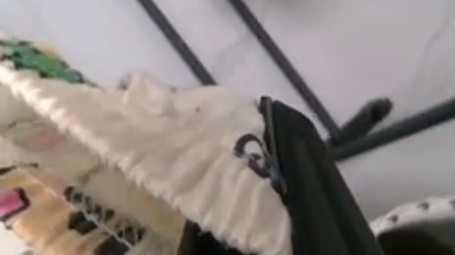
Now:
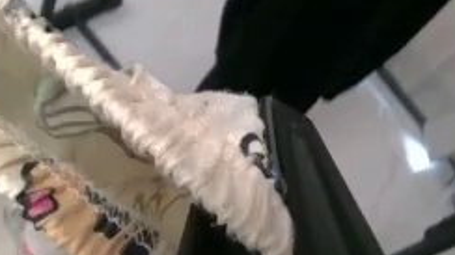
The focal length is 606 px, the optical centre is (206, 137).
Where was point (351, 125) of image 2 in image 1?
out of view
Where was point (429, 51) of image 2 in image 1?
out of view
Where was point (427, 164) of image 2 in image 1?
out of view
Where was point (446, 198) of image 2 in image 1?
out of view
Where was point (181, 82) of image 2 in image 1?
out of view
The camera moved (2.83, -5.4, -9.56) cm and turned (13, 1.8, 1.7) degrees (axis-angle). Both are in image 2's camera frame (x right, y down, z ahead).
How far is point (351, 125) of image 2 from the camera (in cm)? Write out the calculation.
Same point in image 1: out of view, so can't triangulate
Depth ≈ 139.6 cm
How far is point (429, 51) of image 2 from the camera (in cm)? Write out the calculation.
Same point in image 1: out of view, so can't triangulate
Depth ≈ 139.8 cm
